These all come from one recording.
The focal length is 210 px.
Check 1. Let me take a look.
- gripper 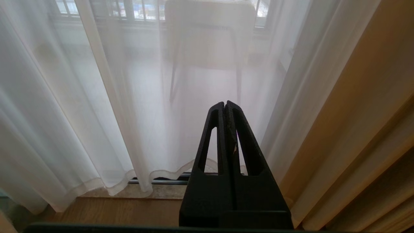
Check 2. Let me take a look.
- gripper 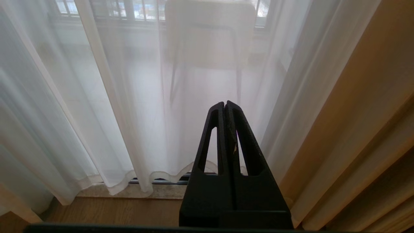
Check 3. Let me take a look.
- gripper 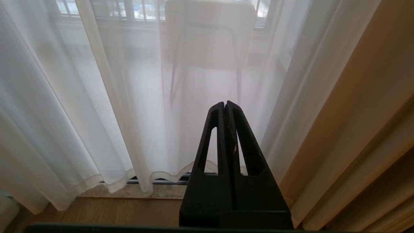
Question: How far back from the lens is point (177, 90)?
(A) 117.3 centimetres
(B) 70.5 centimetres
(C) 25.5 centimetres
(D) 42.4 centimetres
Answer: B

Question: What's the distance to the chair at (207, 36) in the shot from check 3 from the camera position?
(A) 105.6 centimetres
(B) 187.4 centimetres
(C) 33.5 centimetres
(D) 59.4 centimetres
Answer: D

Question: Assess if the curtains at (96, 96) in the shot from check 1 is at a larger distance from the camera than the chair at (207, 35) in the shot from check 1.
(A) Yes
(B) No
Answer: A

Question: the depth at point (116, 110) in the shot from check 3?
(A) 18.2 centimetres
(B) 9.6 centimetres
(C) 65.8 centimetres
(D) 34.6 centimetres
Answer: C

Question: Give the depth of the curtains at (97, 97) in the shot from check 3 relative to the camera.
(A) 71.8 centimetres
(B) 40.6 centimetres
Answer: A

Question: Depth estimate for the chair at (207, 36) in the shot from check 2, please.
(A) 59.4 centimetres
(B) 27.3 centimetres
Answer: A

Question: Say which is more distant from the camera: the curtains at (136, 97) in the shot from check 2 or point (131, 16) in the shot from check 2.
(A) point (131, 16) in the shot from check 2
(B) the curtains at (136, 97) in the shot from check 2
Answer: B

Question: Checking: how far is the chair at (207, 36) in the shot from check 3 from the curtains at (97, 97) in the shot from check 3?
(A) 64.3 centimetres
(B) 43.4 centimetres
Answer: B

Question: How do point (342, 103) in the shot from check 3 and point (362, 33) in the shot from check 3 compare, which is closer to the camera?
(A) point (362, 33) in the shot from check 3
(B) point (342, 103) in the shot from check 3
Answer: A

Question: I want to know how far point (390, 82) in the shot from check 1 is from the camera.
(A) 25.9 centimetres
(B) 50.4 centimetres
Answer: B

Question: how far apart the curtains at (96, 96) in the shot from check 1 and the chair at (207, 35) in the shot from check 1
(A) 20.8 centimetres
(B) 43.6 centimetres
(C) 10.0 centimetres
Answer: B

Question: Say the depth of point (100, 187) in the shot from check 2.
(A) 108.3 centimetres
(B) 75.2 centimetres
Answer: A

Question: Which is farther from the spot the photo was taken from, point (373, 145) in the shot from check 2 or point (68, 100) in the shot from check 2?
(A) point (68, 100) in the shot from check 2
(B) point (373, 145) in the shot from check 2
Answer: A

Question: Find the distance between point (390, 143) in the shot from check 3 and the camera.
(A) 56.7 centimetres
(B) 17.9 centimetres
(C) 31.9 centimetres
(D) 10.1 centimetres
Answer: A

